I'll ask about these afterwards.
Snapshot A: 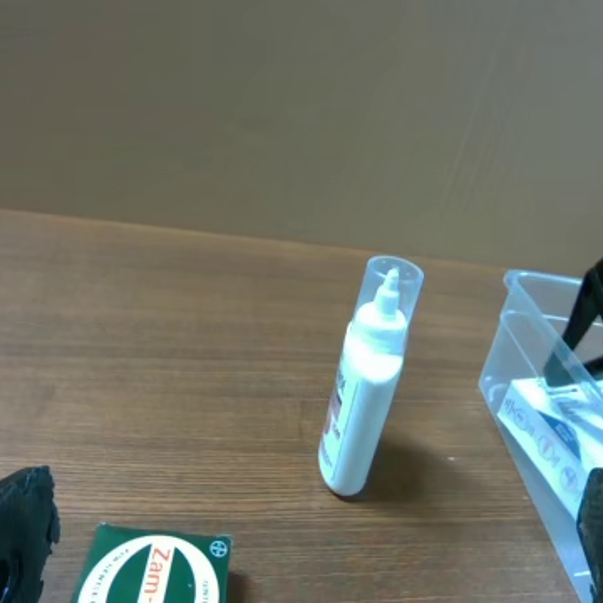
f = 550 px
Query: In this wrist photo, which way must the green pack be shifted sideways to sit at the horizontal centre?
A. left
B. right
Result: B
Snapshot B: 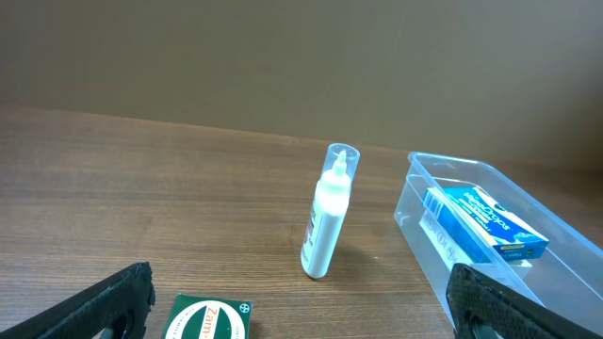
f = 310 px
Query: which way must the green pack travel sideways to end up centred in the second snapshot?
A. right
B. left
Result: A
